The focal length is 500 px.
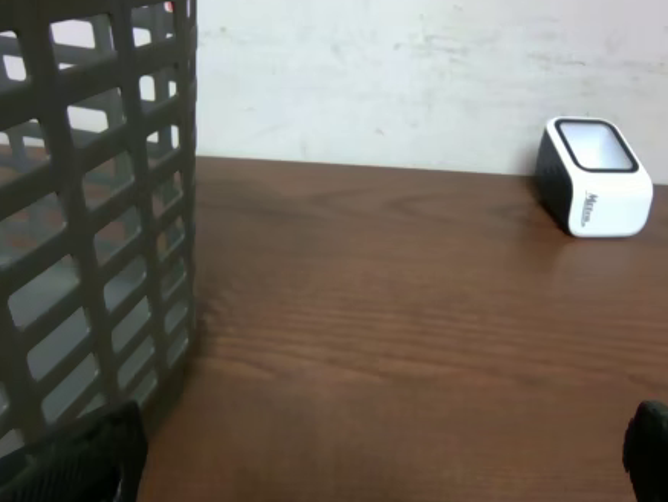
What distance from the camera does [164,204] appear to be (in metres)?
0.232

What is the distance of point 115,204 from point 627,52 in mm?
550

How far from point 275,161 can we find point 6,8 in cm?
48.0

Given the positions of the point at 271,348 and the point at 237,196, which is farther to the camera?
the point at 237,196

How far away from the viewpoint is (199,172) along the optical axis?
1.890 ft

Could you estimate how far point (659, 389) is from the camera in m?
0.315

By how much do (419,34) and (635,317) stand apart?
351mm

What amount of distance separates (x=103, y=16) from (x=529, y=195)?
1.615ft

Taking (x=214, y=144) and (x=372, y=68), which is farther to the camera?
(x=214, y=144)

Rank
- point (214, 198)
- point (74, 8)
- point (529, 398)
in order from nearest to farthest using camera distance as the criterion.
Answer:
point (74, 8) < point (529, 398) < point (214, 198)

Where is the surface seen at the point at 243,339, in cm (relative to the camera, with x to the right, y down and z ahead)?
(-6.2, 6.1, 35.1)

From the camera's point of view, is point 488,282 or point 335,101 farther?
point 335,101

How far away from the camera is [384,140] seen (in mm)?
584

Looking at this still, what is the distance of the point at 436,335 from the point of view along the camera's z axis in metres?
0.356

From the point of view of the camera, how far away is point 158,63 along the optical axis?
198 millimetres

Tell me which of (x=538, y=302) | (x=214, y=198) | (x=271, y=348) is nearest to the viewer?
(x=271, y=348)

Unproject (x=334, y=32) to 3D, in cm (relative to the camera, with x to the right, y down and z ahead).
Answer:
(0.1, -23.0, 52.6)

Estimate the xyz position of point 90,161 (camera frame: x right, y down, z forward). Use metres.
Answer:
(-0.081, -0.030, 0.174)

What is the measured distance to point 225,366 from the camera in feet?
1.078

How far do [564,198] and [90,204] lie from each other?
0.423m

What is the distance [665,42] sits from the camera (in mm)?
503

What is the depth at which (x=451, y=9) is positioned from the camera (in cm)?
50.5

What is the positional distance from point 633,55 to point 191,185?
511 mm
